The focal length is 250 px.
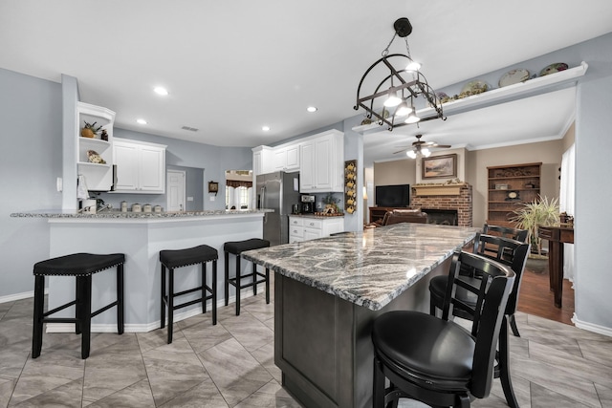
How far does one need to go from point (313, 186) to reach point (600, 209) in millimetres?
3573

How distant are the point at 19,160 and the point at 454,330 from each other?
439 cm

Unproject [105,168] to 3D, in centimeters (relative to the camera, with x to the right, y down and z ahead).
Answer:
(-269, -48, 334)

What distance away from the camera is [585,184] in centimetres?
222

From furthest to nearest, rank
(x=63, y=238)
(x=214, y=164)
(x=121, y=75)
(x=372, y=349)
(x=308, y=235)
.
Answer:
1. (x=214, y=164)
2. (x=308, y=235)
3. (x=121, y=75)
4. (x=63, y=238)
5. (x=372, y=349)

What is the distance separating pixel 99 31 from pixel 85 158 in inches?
71.2

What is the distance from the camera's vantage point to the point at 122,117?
13.7 ft

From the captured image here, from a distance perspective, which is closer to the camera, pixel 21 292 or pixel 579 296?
pixel 579 296

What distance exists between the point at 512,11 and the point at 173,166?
6135mm

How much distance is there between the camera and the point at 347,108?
3.87 meters

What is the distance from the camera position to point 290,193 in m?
5.02

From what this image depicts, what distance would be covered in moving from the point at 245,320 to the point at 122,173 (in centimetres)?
400

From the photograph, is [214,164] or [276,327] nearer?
[276,327]

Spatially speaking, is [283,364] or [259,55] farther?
[259,55]

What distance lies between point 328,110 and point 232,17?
7.09 feet

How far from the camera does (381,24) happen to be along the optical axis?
2.02m

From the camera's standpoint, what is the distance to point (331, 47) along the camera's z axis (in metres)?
2.33

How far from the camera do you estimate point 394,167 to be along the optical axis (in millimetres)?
8172

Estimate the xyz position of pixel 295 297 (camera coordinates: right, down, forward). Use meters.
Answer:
(-0.05, 0.49, 1.31)

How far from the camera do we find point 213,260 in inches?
88.6

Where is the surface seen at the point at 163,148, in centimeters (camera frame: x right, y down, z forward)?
(-291, -113, 507)

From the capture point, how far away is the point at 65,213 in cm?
206

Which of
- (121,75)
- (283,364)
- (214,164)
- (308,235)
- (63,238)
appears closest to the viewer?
(283,364)
